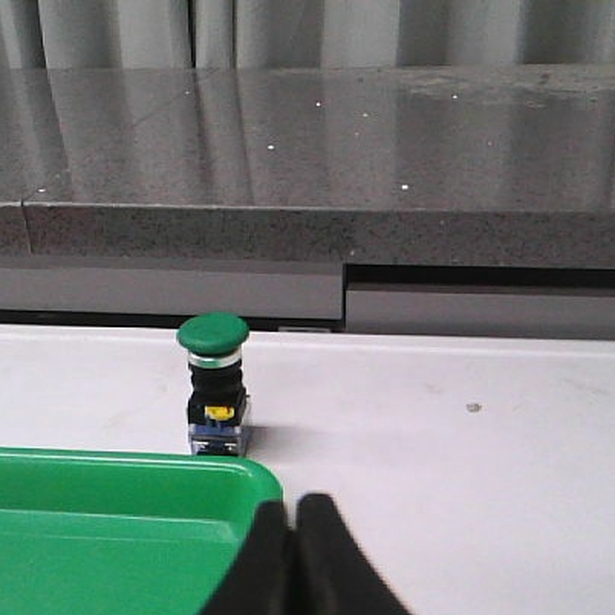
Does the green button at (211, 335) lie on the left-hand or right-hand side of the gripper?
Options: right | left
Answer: left
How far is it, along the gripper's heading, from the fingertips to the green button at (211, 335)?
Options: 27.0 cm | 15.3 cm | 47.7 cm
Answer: 27.0 cm
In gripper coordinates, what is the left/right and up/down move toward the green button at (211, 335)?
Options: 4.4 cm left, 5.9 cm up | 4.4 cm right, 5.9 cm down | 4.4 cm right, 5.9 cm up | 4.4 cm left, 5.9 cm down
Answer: 4.4 cm left, 5.9 cm down
